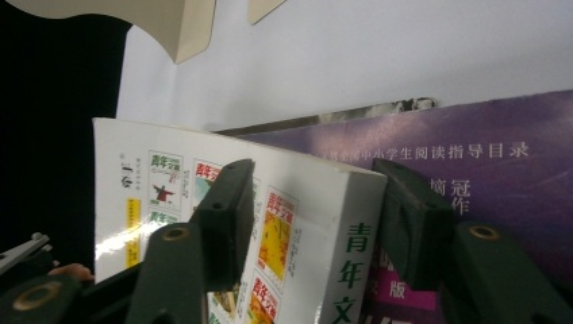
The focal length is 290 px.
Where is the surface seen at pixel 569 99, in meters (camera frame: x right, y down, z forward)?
(0.071, -0.016, 0.073)

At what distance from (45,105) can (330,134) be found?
51.98 inches

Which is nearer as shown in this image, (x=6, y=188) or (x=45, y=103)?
(x=6, y=188)

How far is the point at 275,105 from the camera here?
0.637ft

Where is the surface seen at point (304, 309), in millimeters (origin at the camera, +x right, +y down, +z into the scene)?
(6, 47, 93)

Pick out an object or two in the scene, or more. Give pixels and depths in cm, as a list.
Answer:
- purple magazine (473,147): 8.7 cm

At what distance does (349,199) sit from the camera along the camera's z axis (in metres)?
0.082

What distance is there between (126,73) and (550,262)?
0.630 meters

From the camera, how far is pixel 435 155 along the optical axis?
0.309 feet

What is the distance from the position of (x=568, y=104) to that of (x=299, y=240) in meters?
0.081

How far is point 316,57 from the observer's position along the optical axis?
17.0 centimetres

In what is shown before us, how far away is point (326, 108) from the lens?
6.29 inches

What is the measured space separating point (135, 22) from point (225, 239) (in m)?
0.333

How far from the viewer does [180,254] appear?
0.061 m

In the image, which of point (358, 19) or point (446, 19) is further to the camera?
point (358, 19)

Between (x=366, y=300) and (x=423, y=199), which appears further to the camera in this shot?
(x=366, y=300)

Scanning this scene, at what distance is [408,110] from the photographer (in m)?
0.118

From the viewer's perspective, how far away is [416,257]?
7.1 cm
